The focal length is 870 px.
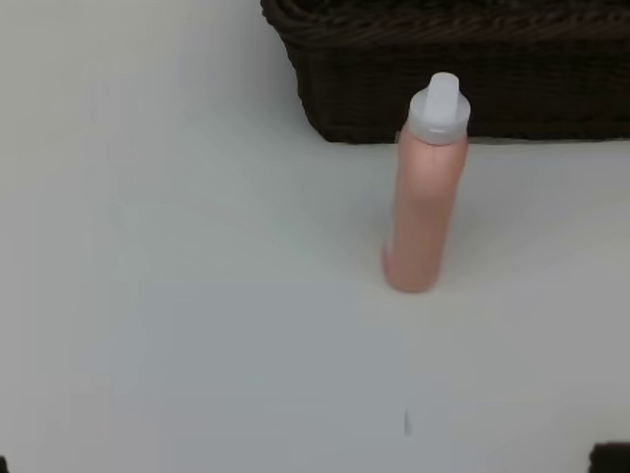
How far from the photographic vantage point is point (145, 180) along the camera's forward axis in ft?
1.708

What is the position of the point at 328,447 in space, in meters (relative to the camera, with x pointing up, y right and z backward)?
(-0.098, 0.006, -0.403)

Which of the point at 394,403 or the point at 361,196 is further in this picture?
the point at 361,196

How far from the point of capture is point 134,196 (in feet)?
1.676

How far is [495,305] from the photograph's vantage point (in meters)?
0.465

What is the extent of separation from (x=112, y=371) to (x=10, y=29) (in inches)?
12.03

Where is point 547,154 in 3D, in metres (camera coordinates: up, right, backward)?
(0.050, 0.142, -0.547)

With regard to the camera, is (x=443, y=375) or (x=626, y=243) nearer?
(x=443, y=375)

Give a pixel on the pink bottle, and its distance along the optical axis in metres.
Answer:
(427, 189), 0.412 metres

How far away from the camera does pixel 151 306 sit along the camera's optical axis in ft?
1.495

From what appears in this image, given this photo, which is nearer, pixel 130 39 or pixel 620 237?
pixel 620 237

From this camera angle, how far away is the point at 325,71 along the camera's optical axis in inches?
19.30

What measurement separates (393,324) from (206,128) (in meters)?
0.187

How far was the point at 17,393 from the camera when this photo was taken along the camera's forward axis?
0.417m

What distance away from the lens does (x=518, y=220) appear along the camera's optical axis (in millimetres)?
509

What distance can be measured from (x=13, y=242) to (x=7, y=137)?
0.090m

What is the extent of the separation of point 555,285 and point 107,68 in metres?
0.324

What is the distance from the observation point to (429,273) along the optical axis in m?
0.459
